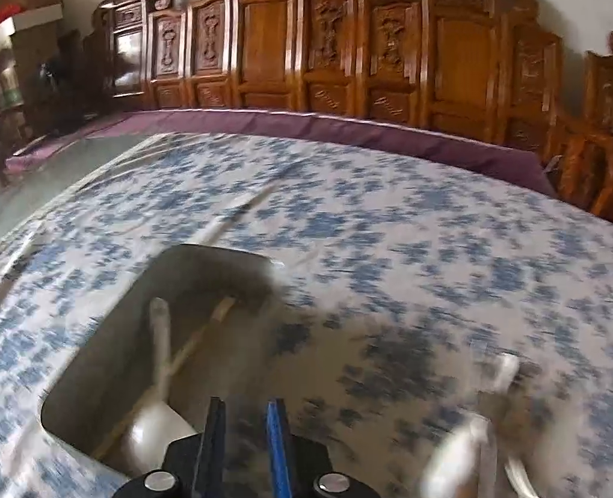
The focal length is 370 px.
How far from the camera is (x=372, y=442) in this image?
9.20 inches

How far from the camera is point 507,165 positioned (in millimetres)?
962

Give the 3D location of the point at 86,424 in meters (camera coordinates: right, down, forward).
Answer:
(-0.167, 0.130, 0.223)

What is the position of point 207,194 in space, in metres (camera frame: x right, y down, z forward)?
(-0.141, -0.083, 0.528)

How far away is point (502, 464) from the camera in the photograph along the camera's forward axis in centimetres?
21.5

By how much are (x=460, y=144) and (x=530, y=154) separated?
263mm

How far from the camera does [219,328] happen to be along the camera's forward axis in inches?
12.32

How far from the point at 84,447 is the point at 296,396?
0.170 meters

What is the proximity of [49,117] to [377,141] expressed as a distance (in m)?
1.504

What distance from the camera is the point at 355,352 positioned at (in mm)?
300

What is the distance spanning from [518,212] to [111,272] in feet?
1.909

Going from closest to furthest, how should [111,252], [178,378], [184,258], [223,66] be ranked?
[178,378]
[184,258]
[111,252]
[223,66]

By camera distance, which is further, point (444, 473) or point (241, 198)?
point (241, 198)

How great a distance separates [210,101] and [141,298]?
1328 millimetres

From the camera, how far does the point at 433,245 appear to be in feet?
1.408

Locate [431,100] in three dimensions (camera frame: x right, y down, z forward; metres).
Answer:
(0.431, -0.515, 1.143)

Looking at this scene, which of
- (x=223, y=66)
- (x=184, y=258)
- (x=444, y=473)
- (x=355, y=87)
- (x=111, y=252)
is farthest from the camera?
(x=223, y=66)

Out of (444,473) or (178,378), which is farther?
(178,378)

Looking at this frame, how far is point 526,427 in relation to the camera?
0.780ft

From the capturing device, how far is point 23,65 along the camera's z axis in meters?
1.293

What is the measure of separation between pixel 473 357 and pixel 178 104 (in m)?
1.548

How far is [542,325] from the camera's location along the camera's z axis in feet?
1.079

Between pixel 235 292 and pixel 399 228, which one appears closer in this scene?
pixel 235 292
